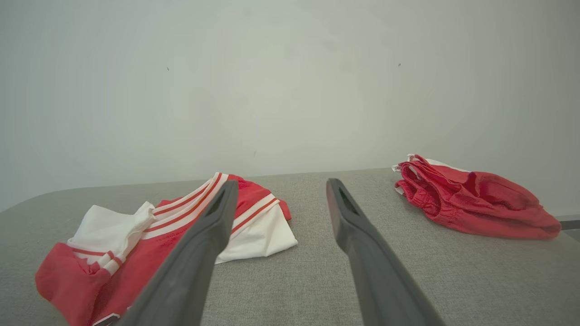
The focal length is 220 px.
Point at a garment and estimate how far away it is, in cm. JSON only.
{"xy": [474, 202], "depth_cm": 26.2}
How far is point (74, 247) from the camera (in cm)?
22.1
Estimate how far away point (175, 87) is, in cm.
56.5
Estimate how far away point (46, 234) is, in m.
0.33
